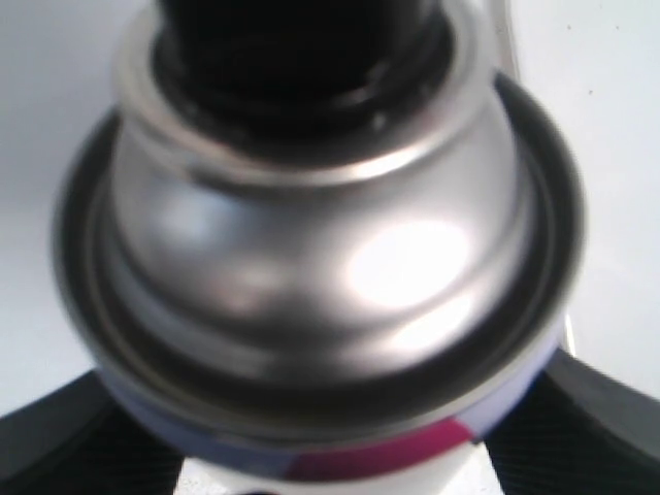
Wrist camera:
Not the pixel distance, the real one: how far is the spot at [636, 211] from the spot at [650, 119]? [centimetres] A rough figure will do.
4 centimetres
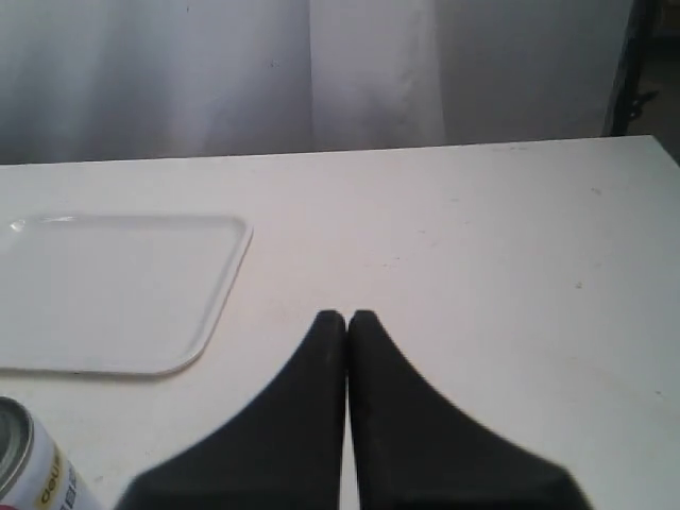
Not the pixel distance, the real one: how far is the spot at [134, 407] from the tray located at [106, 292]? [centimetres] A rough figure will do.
13 centimetres
